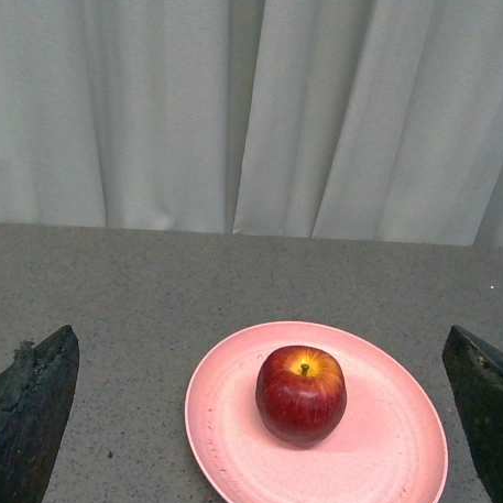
Input: Report the depth value at the apple located at (301, 393).
A) 14 inches
B) 26 inches
Output: A
Input: Please determine how far apart the apple located at (301, 393) and the plate located at (392, 452) are.
A) 4 inches
B) 3 inches
Output: A
Input: Quick check: width of the apple located at (301, 393)?
A) 6 inches
B) 1 inch
C) 3 inches
Output: C
